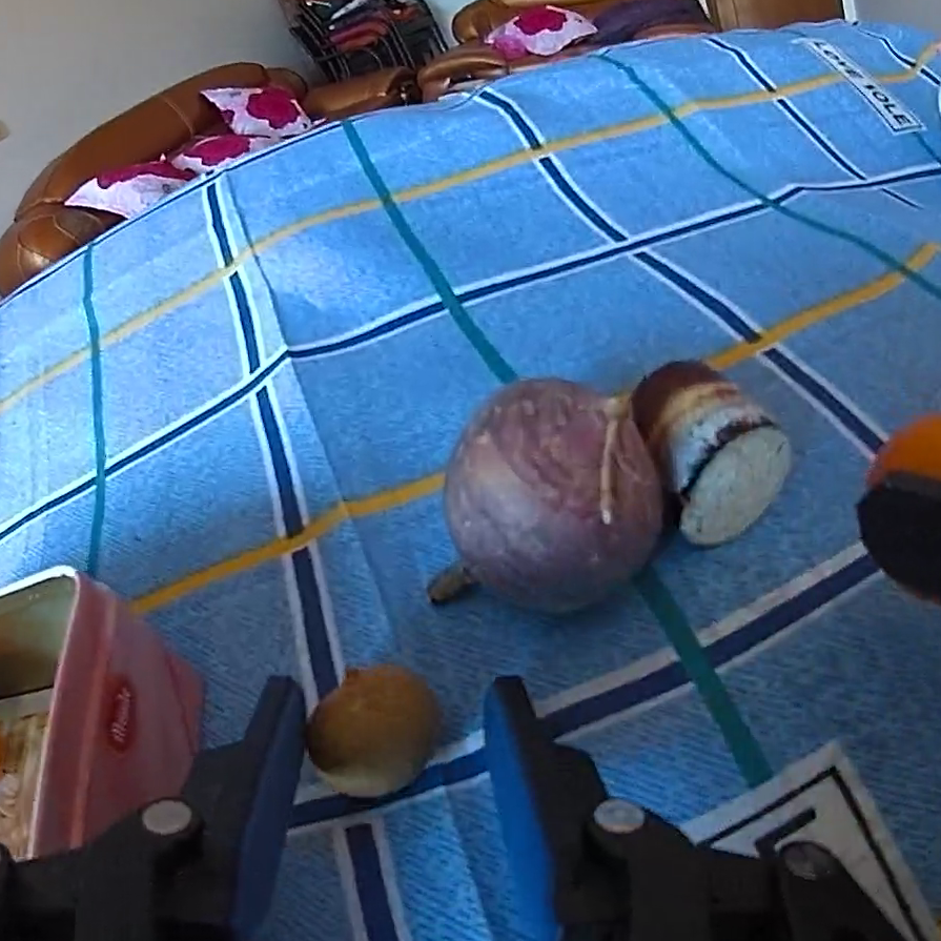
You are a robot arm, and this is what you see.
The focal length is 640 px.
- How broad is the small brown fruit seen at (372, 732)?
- Somewhere near 2.7 centimeters.
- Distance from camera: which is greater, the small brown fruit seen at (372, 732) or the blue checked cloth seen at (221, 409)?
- The blue checked cloth sits farther back.
